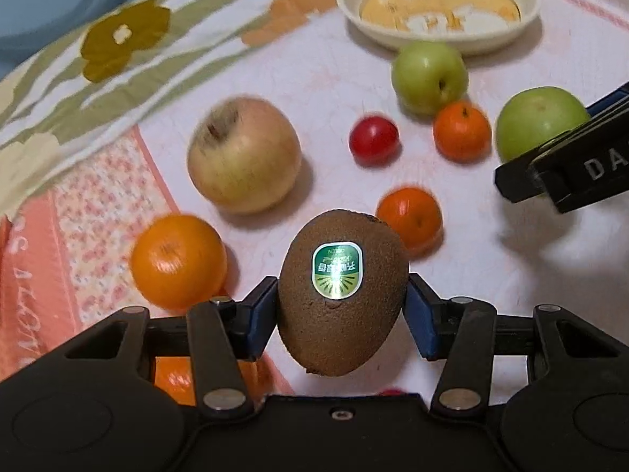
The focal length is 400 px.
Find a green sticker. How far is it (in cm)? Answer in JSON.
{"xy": [338, 263], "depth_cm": 13.3}
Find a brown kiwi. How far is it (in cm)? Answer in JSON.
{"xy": [335, 321], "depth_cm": 12.6}
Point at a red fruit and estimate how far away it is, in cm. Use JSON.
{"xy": [374, 139], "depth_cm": 25.2}
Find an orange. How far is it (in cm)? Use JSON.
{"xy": [177, 263], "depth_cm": 20.2}
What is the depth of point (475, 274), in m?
0.21
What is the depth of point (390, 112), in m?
0.29
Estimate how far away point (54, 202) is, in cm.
30.7
